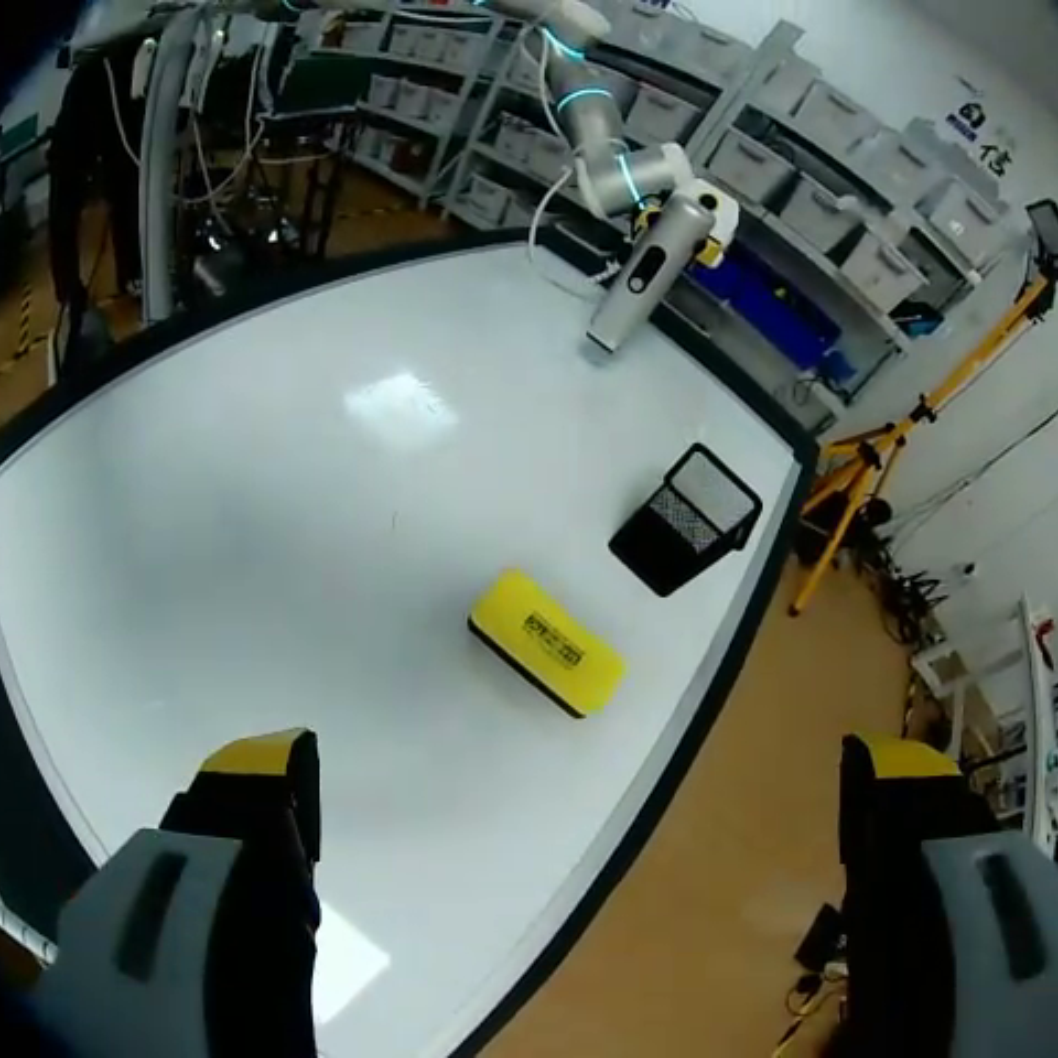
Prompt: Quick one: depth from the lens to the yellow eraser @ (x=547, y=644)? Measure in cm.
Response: ~30.5 cm.

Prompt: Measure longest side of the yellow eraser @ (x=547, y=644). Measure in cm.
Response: ~11.1 cm.

